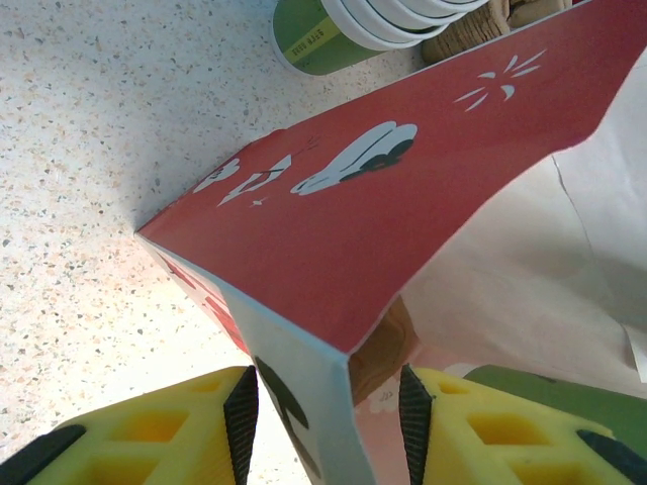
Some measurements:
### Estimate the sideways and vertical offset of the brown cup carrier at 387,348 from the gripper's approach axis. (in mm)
The sideways and vertical offset from the gripper's axis to the brown cup carrier at 387,348 is 48 mm to the right and 153 mm down.

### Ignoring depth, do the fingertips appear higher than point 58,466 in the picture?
Yes.

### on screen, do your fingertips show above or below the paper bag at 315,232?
The fingertips appear below the paper bag at 315,232 in the 2D image.

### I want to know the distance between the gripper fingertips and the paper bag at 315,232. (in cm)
The fingertips are 3.7 cm from the paper bag at 315,232.

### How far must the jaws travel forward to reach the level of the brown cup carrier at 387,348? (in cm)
Approx. 18.3 cm.

